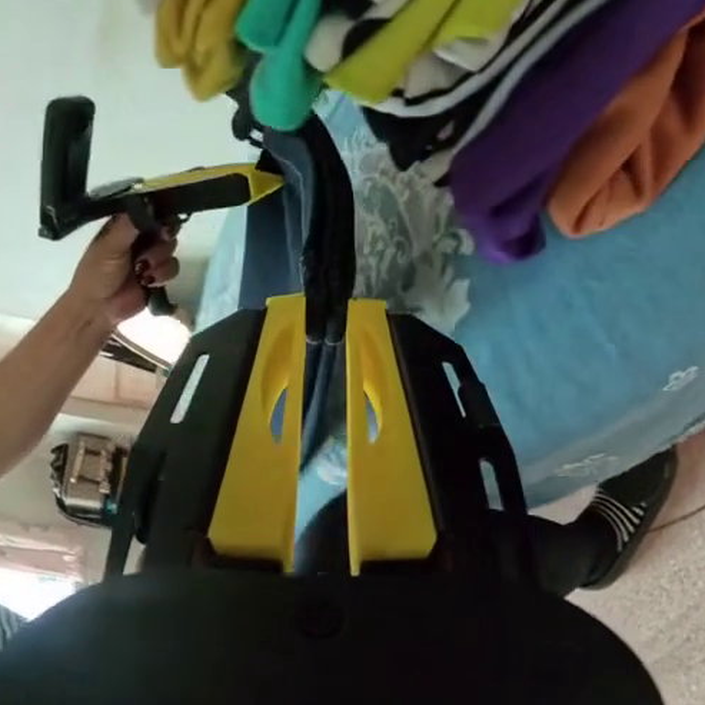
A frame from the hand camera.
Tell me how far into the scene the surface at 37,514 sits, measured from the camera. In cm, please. About 273.3 centimetres from the camera.
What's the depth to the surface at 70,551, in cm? Approximately 275.7 centimetres.
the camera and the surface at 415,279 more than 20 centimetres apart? yes
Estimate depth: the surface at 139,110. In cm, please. Estimated at 88.8 centimetres.
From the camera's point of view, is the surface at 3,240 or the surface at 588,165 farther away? The surface at 3,240 is the farther one.
